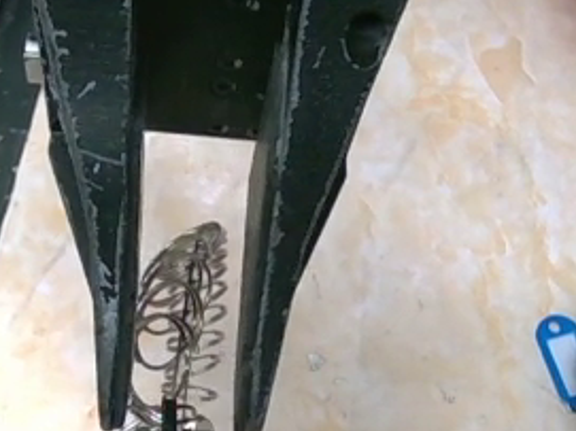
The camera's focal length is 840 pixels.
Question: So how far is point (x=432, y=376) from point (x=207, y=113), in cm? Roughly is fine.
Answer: 25 cm

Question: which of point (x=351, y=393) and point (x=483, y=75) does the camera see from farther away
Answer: point (x=483, y=75)

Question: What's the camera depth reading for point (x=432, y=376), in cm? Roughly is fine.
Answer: 41 cm

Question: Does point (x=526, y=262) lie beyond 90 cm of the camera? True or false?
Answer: false

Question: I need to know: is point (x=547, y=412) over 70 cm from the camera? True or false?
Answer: false

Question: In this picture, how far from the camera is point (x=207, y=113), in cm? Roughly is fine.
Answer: 20 cm

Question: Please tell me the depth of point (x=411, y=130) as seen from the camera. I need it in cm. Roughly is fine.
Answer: 46 cm

